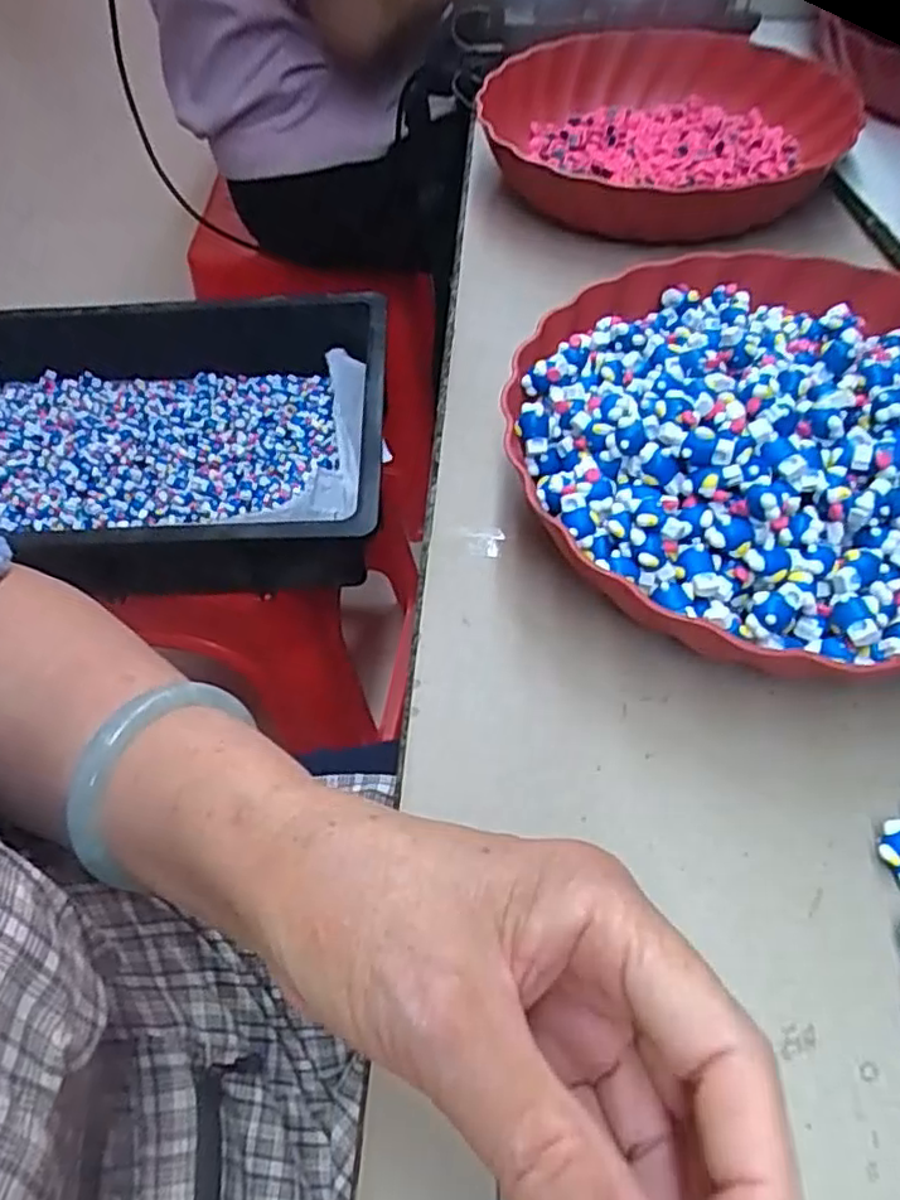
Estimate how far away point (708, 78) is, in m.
0.51
